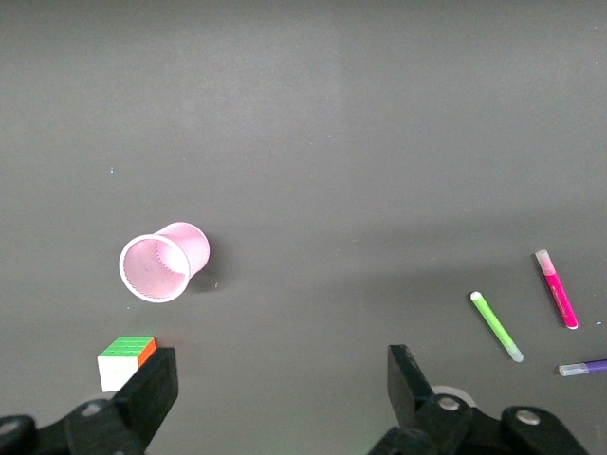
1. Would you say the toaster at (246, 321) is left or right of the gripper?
This photo doesn't show any toaster.
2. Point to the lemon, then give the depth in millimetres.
I can't find the lemon in this picture.
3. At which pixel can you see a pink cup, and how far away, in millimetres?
(163, 264), 530 mm
